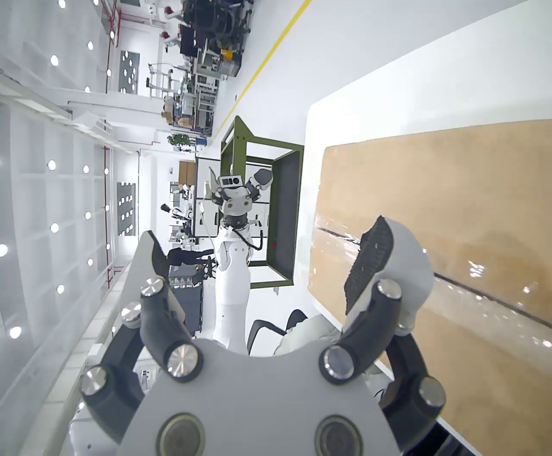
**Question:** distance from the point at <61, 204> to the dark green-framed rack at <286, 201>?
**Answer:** 6.17 m

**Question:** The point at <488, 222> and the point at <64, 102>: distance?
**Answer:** 6.87 m

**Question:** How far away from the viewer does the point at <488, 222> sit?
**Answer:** 0.13 m

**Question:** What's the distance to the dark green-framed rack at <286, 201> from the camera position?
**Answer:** 1.12 m

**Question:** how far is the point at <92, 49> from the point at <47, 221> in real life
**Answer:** 4.42 m

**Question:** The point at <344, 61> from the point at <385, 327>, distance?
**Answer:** 1.76 m

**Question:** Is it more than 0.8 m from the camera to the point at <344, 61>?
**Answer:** yes

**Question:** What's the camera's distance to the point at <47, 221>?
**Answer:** 4.17 m

